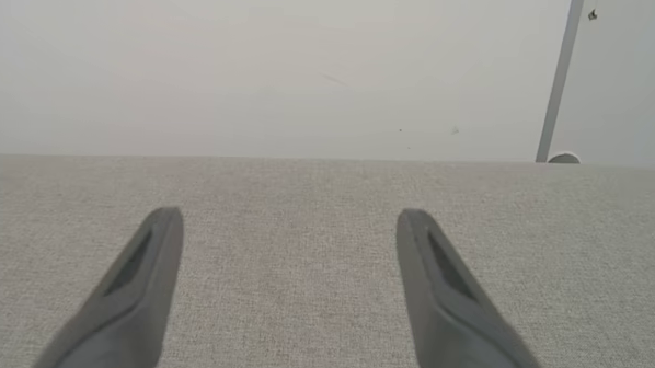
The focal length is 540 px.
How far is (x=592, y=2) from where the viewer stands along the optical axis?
1.911ft

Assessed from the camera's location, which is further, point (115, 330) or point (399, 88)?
point (399, 88)

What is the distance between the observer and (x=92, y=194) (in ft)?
1.31

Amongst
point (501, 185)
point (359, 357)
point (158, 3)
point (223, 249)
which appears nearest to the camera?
point (359, 357)

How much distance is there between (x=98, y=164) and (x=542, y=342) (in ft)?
1.16

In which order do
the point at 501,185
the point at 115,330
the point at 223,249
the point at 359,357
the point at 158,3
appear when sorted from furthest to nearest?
the point at 158,3 > the point at 501,185 > the point at 223,249 > the point at 359,357 > the point at 115,330

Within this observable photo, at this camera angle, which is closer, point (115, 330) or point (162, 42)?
point (115, 330)

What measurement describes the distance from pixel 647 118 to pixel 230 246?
1.805 feet

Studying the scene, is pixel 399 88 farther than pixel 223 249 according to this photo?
Yes

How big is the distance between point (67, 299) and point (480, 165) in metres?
0.33

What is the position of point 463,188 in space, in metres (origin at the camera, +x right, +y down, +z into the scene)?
(0.103, 0.003, 0.426)

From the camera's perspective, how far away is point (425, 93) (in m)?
0.61

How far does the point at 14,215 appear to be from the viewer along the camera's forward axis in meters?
0.37

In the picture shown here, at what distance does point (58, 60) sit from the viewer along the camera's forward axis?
0.57m

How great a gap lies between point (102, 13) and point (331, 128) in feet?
0.93

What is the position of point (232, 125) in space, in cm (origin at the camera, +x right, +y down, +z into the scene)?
(-11.1, -6.8, 62.4)

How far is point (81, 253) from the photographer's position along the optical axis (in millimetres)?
331

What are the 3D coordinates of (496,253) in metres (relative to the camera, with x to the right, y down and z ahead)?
(0.105, 0.043, 0.355)

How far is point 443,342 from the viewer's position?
8.5 centimetres

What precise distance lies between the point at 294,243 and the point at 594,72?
456mm

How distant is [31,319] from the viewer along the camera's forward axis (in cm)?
28.5

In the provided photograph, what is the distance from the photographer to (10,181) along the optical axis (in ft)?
1.36

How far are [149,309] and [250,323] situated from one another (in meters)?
0.21
